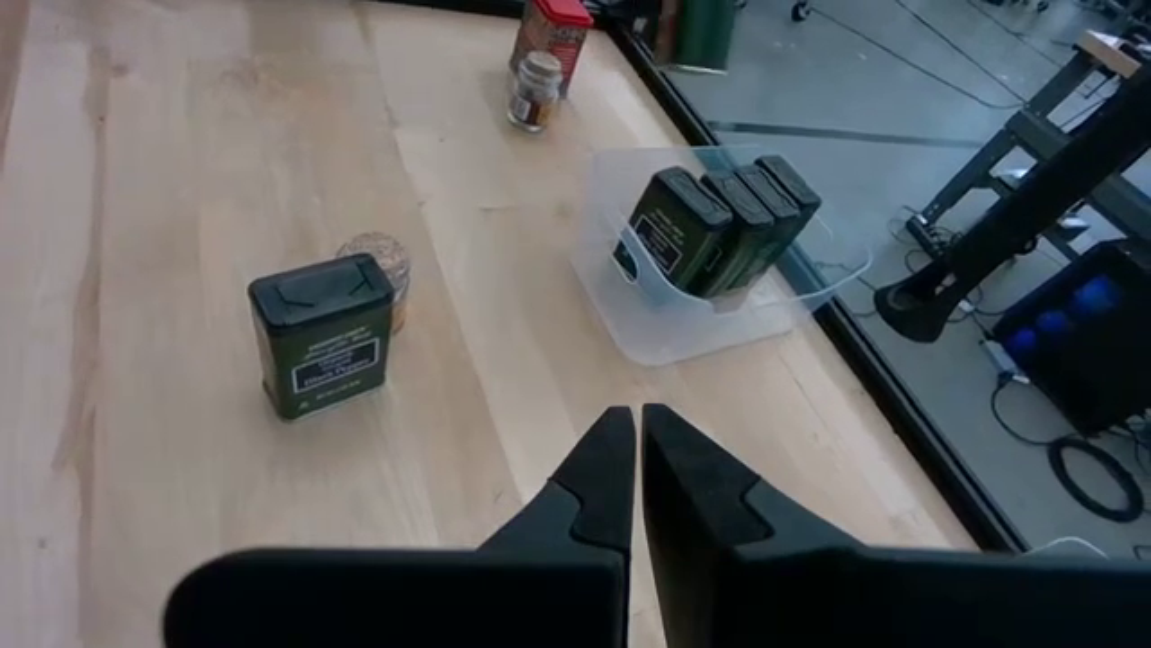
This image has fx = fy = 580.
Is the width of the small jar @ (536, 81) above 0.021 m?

Yep.

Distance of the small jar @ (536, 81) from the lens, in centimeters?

About 50.7 cm.

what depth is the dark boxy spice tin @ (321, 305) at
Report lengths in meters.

About 0.258 m.

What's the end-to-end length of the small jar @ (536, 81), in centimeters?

About 6.8 cm.

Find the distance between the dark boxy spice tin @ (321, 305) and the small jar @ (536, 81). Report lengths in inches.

About 13.0 in.

